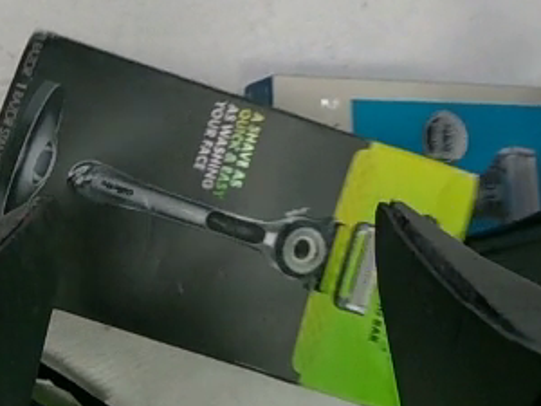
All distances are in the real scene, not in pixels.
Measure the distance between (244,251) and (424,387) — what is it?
15.5 centimetres

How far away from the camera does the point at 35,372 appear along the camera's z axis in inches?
5.11

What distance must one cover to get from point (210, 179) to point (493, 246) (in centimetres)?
10.7

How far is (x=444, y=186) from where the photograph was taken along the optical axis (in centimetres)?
28.0

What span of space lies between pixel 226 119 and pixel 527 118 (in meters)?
0.197

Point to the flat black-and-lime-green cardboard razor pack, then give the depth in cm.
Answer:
[186,204], 26.4 cm

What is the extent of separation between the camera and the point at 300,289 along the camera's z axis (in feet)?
0.881

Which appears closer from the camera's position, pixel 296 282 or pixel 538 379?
pixel 538 379

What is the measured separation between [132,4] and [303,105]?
0.316 feet

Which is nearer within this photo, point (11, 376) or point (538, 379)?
point (538, 379)

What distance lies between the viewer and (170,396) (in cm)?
34.1

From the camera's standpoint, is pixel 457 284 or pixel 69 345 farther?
pixel 69 345

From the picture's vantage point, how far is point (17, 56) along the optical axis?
312mm

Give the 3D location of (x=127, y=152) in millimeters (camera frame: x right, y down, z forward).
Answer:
(-54, -19, 263)

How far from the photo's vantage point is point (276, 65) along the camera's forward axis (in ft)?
1.195

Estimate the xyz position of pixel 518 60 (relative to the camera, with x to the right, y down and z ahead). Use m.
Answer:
(0.151, -0.087, 0.429)

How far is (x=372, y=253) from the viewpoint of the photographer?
27.2 centimetres

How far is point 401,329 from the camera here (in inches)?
5.18
